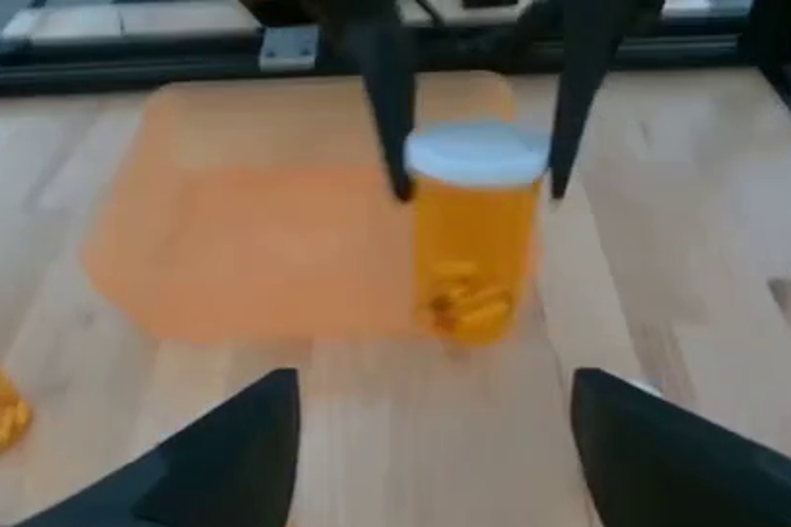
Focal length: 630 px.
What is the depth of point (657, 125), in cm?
50.0
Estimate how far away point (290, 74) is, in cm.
55.3
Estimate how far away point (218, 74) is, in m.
0.560
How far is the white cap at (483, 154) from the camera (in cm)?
18.6
